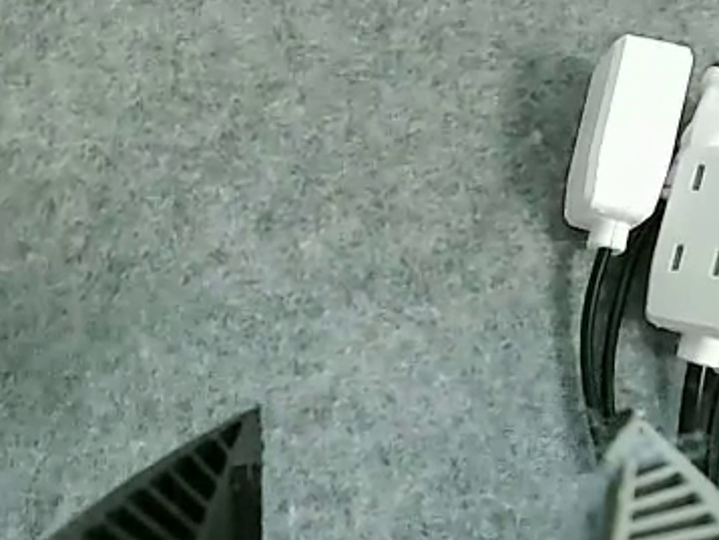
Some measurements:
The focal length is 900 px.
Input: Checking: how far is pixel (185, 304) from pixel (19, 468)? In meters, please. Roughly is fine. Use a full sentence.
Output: Measured in 3D, the distance from pixel (185, 304) to pixel (19, 468) is 0.06 meters.
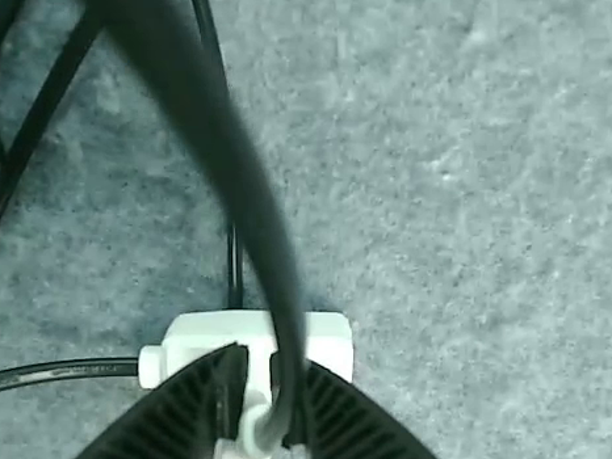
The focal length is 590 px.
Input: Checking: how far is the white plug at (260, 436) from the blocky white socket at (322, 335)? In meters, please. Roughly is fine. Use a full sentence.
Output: Measured in 3D, the distance from the white plug at (260, 436) to the blocky white socket at (322, 335) is 0.03 meters.
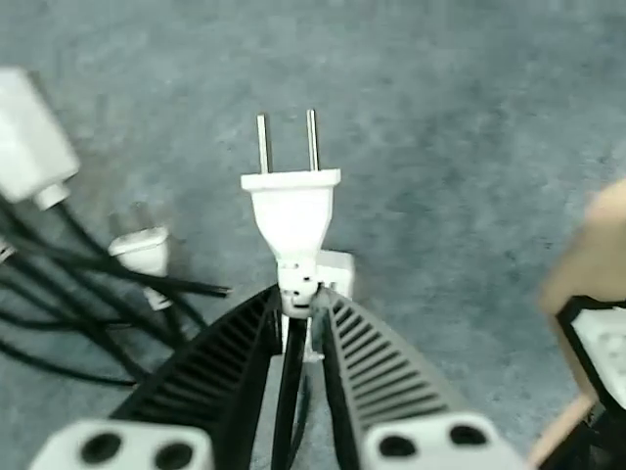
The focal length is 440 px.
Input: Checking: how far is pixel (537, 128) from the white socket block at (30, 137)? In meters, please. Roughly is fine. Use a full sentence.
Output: Measured in 3D, the distance from pixel (537, 128) to the white socket block at (30, 137) is 0.20 meters.
